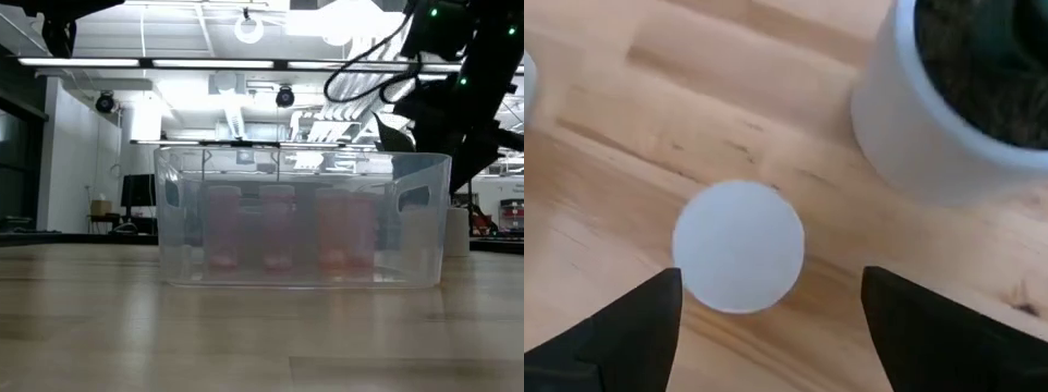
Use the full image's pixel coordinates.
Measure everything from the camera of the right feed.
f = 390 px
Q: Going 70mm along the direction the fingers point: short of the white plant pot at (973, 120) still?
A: no
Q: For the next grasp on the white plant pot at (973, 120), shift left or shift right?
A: right
